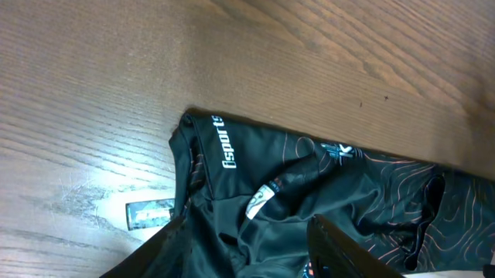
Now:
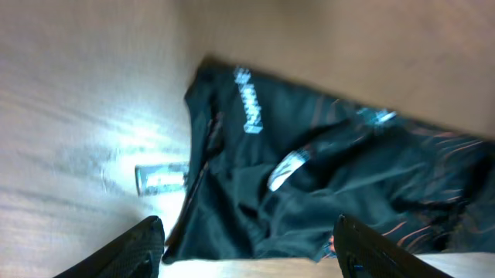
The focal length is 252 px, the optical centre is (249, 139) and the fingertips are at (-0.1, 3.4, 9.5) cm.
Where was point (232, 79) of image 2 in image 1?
[211, 122]
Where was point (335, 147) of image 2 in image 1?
[303, 177]
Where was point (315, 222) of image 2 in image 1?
[292, 247]
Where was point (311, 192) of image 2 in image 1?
[284, 219]
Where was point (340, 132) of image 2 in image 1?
[305, 165]
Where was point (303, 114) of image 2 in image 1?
[273, 151]
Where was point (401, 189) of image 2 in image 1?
[366, 213]
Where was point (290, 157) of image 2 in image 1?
[263, 189]
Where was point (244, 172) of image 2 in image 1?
[223, 203]
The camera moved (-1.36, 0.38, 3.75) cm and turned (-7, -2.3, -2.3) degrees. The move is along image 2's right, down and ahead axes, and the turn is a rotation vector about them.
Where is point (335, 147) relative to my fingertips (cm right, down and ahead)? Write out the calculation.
In image 1: (303, 177)
Lens distortion: small
With the camera's turn undone = (303, 177) rotated by (7, 2.3, 2.3) degrees = (312, 148)
Shift in x = 312 − 335 = -23 px
Pixels from centre = 312 − 249 = 63 px
Depth = (focal length × move right − pixels from centre × move ahead) / shift = (252 × (-1.36) − 63 × 3.75) / (-23) = (-342.72 − 236.25) / (-23) = -578.97 / (-23) = 25.2 cm
Right of the camera = (x − centre x) × depth / focal length = (335 − 249) × 25.2 / 252 = 8.6 cm
Down from the camera = (y − centre y) × depth / focal length = (147 − 139) × 25.2 / 252 = 0.8 cm
Offset = (right, down, depth) − fingertips = (8.6, 0.8, 25.2) − (-0.1, 3.4, 9.5) = (8.7, -2.6, 15.7) cm
Between the fingers? no
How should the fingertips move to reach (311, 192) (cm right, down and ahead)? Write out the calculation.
In image 1: (284, 219)
Lens distortion: small
With the camera's turn undone = (284, 219) rotated by (7, 2.3, 2.3) degrees = (291, 188)
Shift in x = 291 − 311 = -20 px
Pixels from centre = 291 − 249 = 42 px
Depth = (focal length × move right − pixels from centre × move ahead) / shift = (252 × (-1.36) − 42 × 3.75) / (-20) = (-342.72 − 157.5) / (-20) = -500.22 / (-20) = 25.0 cm
Right of the camera = (x − centre x) × depth / focal length = (311 − 249) × 25.0 / 252 = 6.2 cm
Down from the camera = (y − centre y) × depth / focal length = (192 − 139) × 25.0 / 252 = 5.3 cm
Offset = (right, down, depth) − fingertips = (6.2, 5.3, 25.0) − (-0.1, 3.4, 9.5) = (6.3, 1.9, 15.5) cm
Between the fingers? no
